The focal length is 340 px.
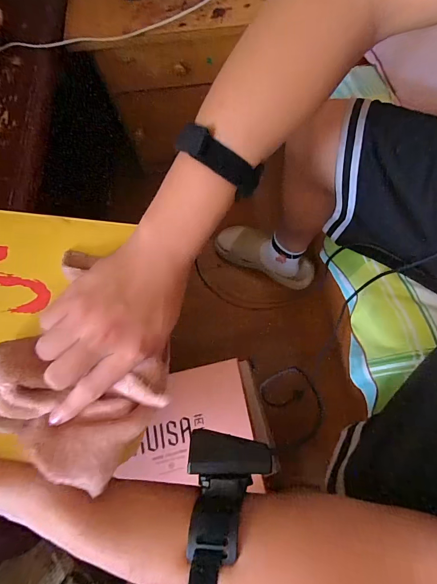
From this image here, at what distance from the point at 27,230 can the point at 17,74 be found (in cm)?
42.0

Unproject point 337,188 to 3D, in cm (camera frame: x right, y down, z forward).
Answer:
(17.0, -14.9, 44.2)

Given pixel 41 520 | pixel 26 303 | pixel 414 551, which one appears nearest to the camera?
pixel 414 551

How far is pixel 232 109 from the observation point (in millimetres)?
228

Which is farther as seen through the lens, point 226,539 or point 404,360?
point 404,360

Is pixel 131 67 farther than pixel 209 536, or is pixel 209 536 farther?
pixel 131 67

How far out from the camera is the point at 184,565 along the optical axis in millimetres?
260

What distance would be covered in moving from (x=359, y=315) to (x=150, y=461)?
1.421 feet

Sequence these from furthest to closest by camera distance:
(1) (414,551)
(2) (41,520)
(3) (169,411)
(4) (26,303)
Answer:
(3) (169,411) → (4) (26,303) → (2) (41,520) → (1) (414,551)

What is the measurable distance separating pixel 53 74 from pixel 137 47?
0.168 metres

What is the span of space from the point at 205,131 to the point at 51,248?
8.03 inches

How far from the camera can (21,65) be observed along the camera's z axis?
0.564 metres

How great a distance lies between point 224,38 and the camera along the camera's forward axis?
0.613 metres

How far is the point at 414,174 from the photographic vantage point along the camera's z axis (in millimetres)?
393

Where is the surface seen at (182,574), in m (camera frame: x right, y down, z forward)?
(-0.022, 0.190, 0.261)

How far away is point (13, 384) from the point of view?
271mm

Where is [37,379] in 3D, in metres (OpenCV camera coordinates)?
(-0.138, 0.063, 0.283)

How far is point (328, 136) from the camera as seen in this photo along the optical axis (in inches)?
16.33

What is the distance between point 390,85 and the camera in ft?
1.662

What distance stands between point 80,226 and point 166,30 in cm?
49.6

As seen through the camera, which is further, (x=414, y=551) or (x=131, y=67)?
(x=131, y=67)

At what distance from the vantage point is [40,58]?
1.890 feet

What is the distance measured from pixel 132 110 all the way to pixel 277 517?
814 millimetres
